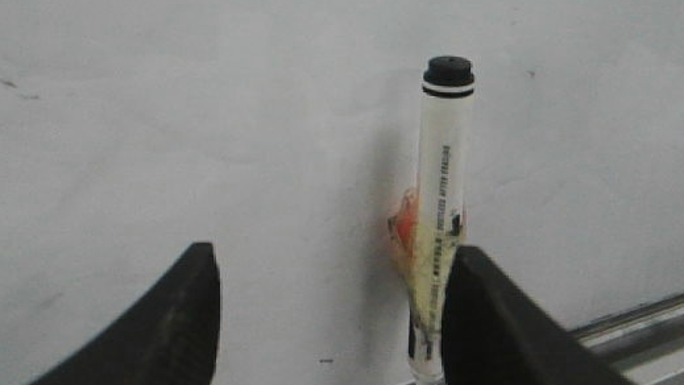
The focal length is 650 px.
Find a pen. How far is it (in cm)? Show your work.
Pixel: (443, 197)
Endpoints: (411, 234), (463, 238)
Span in pixels = sqrt((463 - 411)**2 + (238 - 234)**2) = 52 px
True span ~ 1.6 cm
Distance = focal length * true span / span in pixels = 650 * 1.6 / 52 = 20.0 cm
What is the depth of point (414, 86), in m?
0.192
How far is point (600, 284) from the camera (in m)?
0.265
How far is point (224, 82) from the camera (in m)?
0.165
